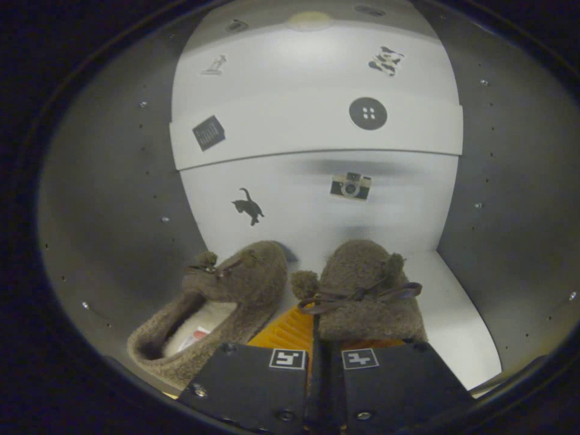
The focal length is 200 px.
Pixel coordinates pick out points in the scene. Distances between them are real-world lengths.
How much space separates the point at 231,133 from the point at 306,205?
5.09 inches

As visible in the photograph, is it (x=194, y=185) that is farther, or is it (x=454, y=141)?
(x=194, y=185)

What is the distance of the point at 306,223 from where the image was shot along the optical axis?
0.240 metres

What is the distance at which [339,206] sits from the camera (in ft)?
0.730

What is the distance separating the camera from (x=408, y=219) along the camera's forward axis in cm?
21.7

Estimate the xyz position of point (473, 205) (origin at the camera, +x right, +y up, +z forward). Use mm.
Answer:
(196, 18, 145)

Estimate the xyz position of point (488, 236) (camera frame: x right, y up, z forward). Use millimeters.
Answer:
(196, -20, 122)

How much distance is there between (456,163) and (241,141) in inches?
10.01

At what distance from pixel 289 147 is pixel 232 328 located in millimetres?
195

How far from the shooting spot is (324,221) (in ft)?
0.771

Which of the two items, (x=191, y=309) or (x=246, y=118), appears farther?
(x=246, y=118)

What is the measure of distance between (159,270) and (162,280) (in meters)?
0.013

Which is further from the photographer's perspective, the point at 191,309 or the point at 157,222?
the point at 157,222

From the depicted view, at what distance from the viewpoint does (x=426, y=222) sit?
0.702 ft

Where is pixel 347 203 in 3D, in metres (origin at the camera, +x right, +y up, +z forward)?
(0.066, 0.018, 0.220)

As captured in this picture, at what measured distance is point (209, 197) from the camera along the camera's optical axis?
23.8 centimetres

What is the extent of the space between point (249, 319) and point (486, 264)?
9.25 inches

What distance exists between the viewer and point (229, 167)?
0.215m

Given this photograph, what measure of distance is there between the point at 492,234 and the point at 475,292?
0.263 ft

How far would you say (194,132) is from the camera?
19.7 centimetres

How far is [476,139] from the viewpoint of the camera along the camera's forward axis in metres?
0.120
